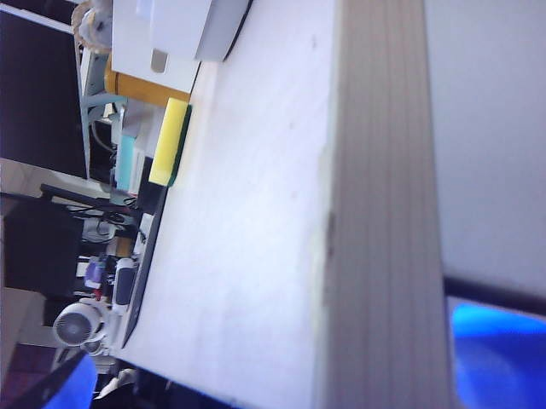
How far does the spot at (193, 170) lie from the point of view of this shot? -> 0.307 metres
Where along the depth axis is the spot at (39, 192), counting from the camera? -> 1.414 metres
I want to know how far the spot at (445, 153) is from the camera. -> 0.073 metres
